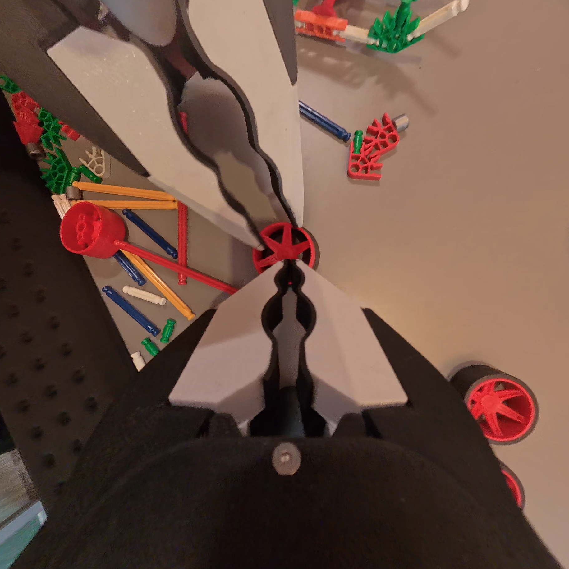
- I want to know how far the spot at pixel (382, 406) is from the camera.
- approx. 6.3 centimetres
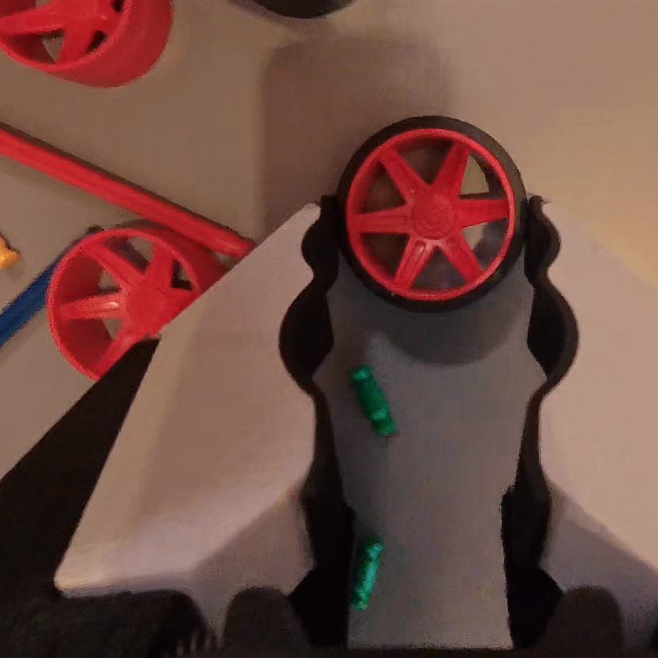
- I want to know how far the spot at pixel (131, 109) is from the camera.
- approx. 16.9 centimetres
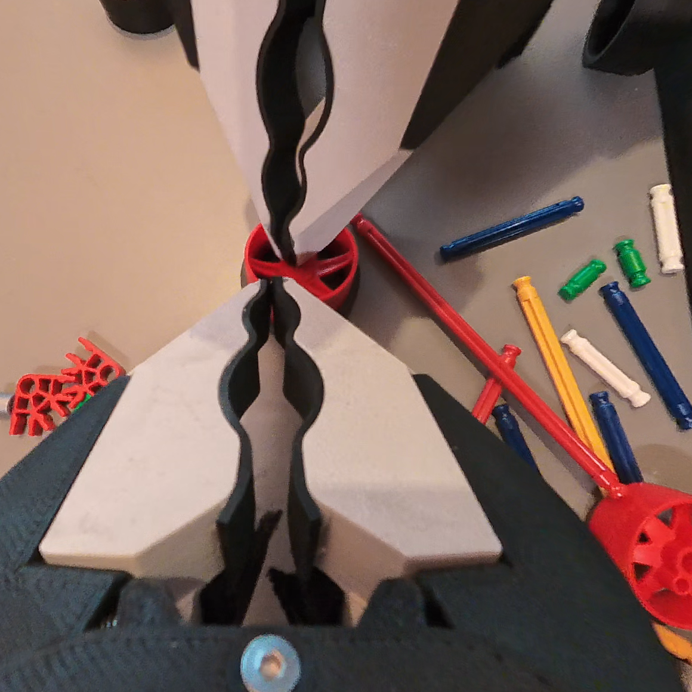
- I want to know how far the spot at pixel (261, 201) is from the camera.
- approx. 13.7 centimetres
